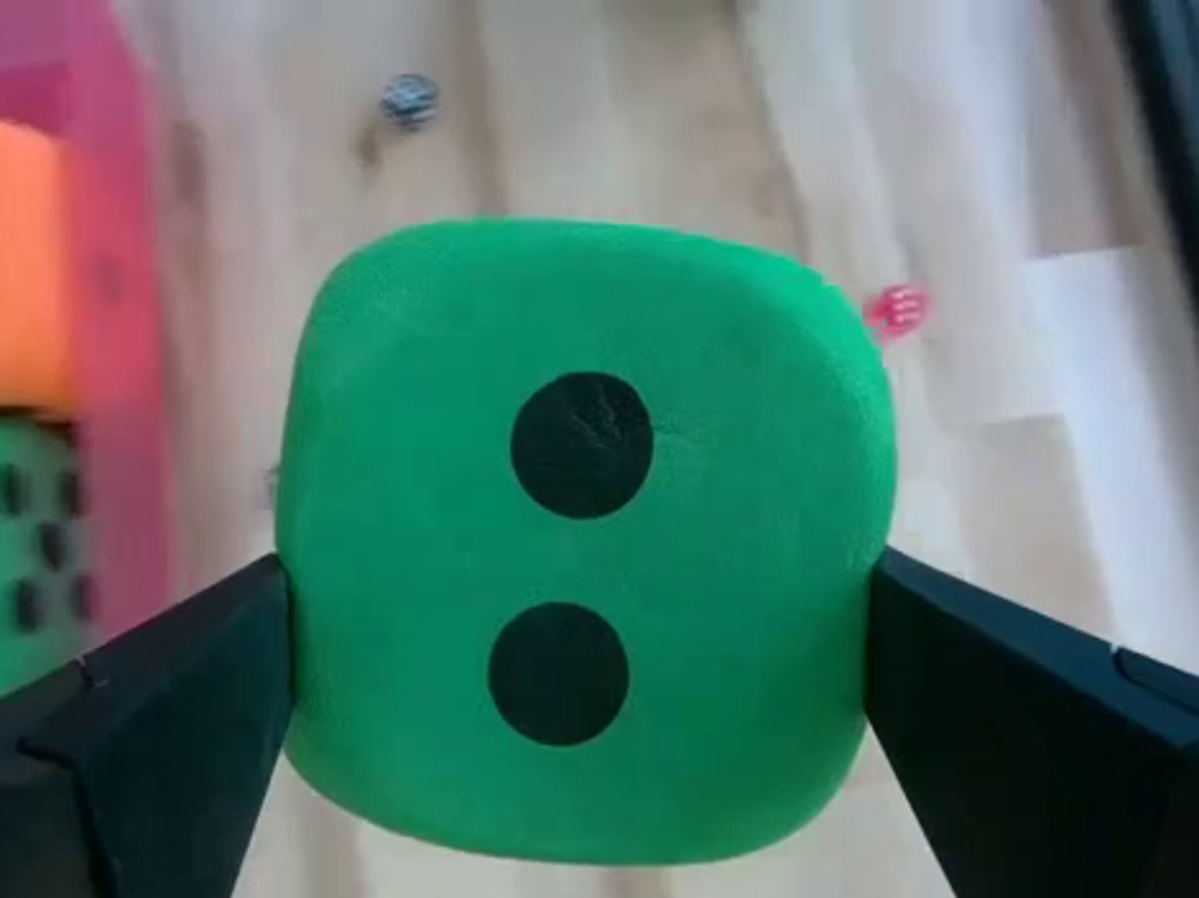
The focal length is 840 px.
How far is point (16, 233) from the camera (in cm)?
22.1
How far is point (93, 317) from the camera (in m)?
0.24
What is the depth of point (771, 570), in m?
0.10
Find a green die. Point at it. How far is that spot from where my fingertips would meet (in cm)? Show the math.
Where the fingertips would meet: pixel (590, 597), depth ~ 10.9 cm
Green die: pixel (580, 521), depth ~ 9.8 cm
Ahead = object depth - fingertip depth = 9.8 - 10.9 = -1.1 cm
Right of the fingertips ~ -0.2 cm
Down from the fingertips ~ -1.1 cm
Total distance = sqrt(ahead**2 + right**2 + down**2) = sqrt((-1.1)**2 + (-0.2)**2 + (-1.1)**2) = 1.6 cm
